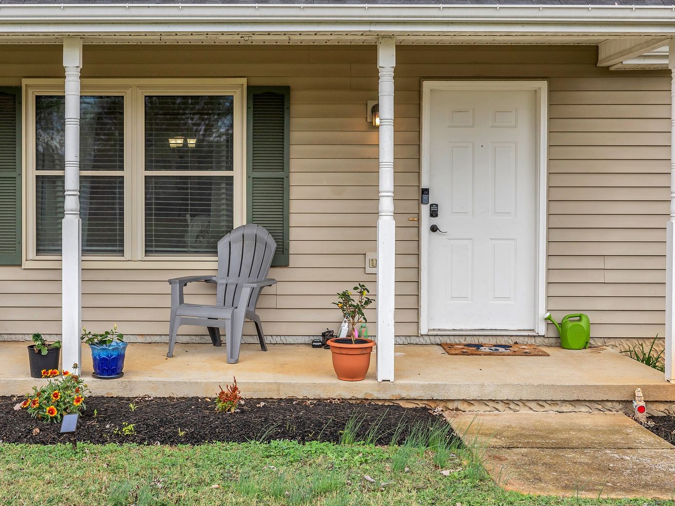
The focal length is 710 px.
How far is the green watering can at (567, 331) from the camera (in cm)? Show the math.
Edges: (545, 319), (589, 319)
Physical size ≈ 31.6 cm
Size in pixels = 589 - 545 = 44 px
Distance from the camera = focal length · physical size / size in pixels = 710 · 31.6 / 44 = 509.9 cm
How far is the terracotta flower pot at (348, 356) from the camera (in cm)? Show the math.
Edges: (327, 343), (375, 343)
Physical size ≈ 28.6 cm
Size in pixels = 375 - 327 = 48 px
Distance from the camera = focal length · physical size / size in pixels = 710 · 28.6 / 48 = 423.0 cm
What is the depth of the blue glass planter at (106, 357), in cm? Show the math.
Edges: (113, 341), (113, 378)
Physical size ≈ 22.5 cm
Size in pixels = 378 - 341 = 37 px
Distance from the camera = focal length · physical size / size in pixels = 710 · 22.5 / 37 = 431.8 cm
